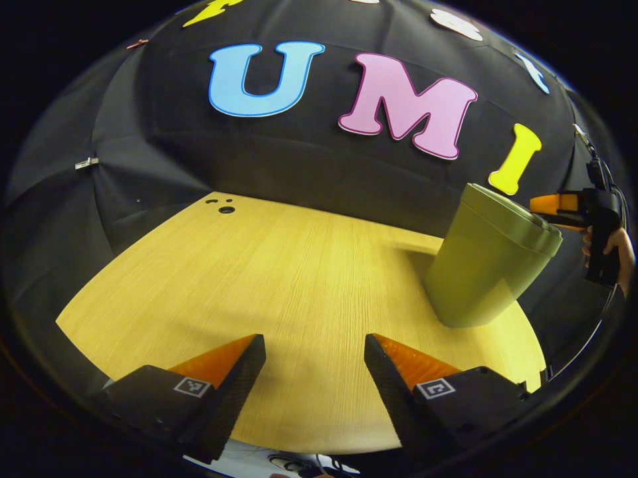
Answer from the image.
From where the camera sits, does the spot at (161, 275) lie nearer than the spot at (263, 105)? Yes or no?
Answer: Yes
Please verify whether the lens is less than 360 mm from the spot at (397, 270). Yes or no?
Answer: No
Which is nearer to the camera, would you say: the spot at (490, 291) or the spot at (369, 299)?
Answer: The spot at (490, 291)
How far is the spot at (322, 287) from me, looking through this camera?
Answer: 422 mm
Compute the depth of the spot at (430, 313) in camera coordinates.
Answer: 389 mm
Find the real distance, not the image one, between the spot at (263, 105) and the spot at (161, 275).
Answer: 545 mm
